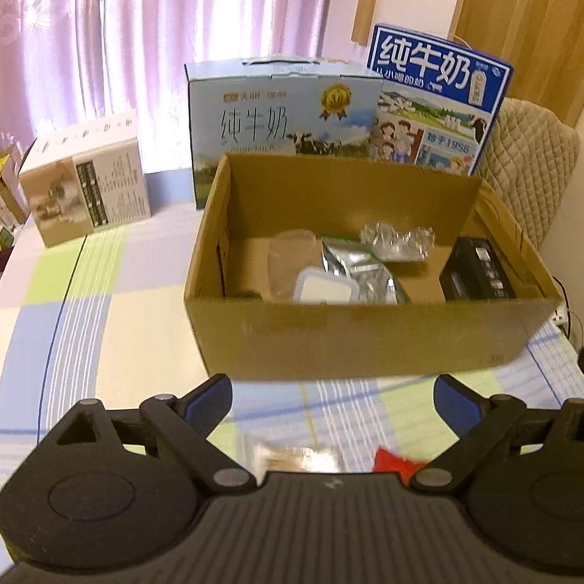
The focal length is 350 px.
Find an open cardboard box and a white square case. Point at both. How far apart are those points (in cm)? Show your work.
Open cardboard box: pixel (361, 334), depth ≈ 26.8 cm
White square case: pixel (326, 291), depth ≈ 34.5 cm
Offset in the image plane ≈ 4.5 cm
Depth offset = 34.5 - 26.8 = 7.7 cm
Straight-line distance = sqrt(offset in the image plane^2 + depth offset^2) = sqrt(4.5^2 + 7.7^2) = 8.9 cm
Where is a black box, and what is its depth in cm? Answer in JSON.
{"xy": [474, 275], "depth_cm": 35.5}
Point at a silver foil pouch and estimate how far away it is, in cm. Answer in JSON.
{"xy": [361, 274], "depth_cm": 37.9}
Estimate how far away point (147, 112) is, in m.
1.069
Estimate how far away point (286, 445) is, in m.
0.285
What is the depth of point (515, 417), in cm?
8.0
